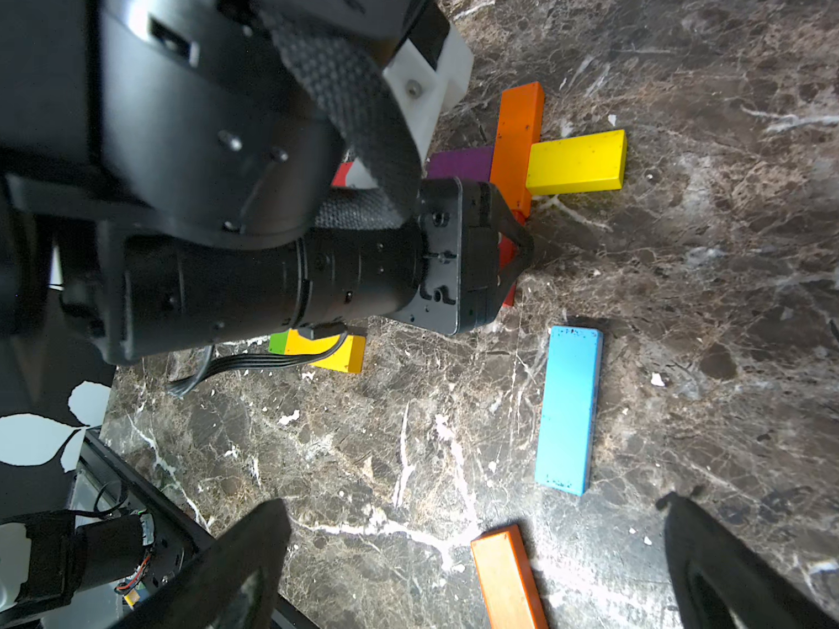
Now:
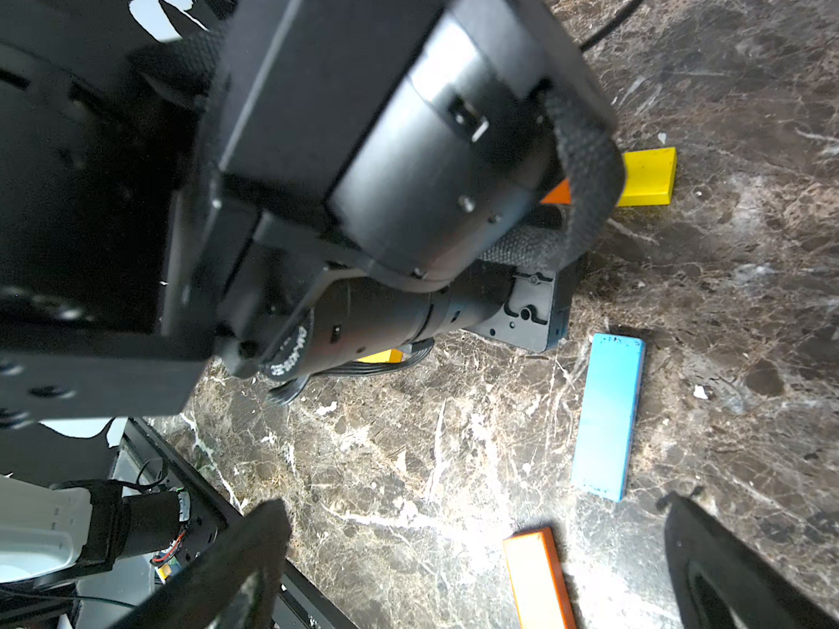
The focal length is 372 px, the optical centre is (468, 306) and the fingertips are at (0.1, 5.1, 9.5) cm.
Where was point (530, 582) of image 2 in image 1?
[499, 581]
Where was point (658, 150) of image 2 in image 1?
[608, 133]
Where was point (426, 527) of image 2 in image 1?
[396, 532]
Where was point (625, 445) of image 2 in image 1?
[586, 437]
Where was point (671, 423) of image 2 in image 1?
[630, 412]
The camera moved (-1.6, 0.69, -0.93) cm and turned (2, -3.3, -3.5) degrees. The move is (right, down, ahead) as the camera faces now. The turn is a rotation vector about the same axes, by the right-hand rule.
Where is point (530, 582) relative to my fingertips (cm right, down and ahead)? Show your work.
Match in image 1: (499, 581)
Lens distortion: small
With the camera's turn undone = (499, 581) rotated by (-2, 3.3, 3.5) degrees = (504, 605)
Parallax in x = 504 - 530 = -26 px
Pixels from centre = 504 - 468 = 36 px
Depth = (focal length * move right - pixels from centre * move ahead) / parallax = (372 * (-1.6) - 36 * (-0.93)) / (-26) = (-595.2 - (-33.48)) / (-26) = -561.72 / (-26) = 21.6 cm
Right of the camera ~ 3.6 cm
Down from the camera ~ 14.9 cm
Offset = (right, down, depth) - fingertips = (3.6, 14.9, 21.6) - (0.1, 5.1, 9.5) = (3.5, 9.8, 12.1) cm
Between the fingers? no
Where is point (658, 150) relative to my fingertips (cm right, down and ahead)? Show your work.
Match in image 1: (608, 133)
Lens distortion: small, but non-square pixels can throw off triangulation
Depth ~ 23.5 cm
Right of the camera ~ 12.1 cm
Down from the camera ~ -9.2 cm
Offset = (right, down, depth) - fingertips = (12.1, -9.2, 23.5) - (0.1, 5.1, 9.5) = (12.0, -14.3, 14.0) cm
Between the fingers? no
